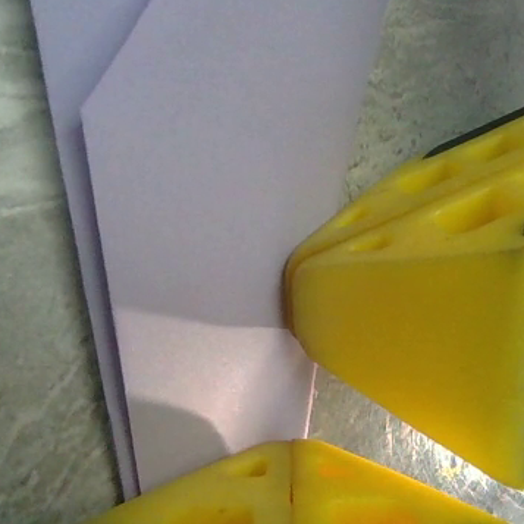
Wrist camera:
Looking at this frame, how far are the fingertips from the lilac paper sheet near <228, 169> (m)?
0.050 m.
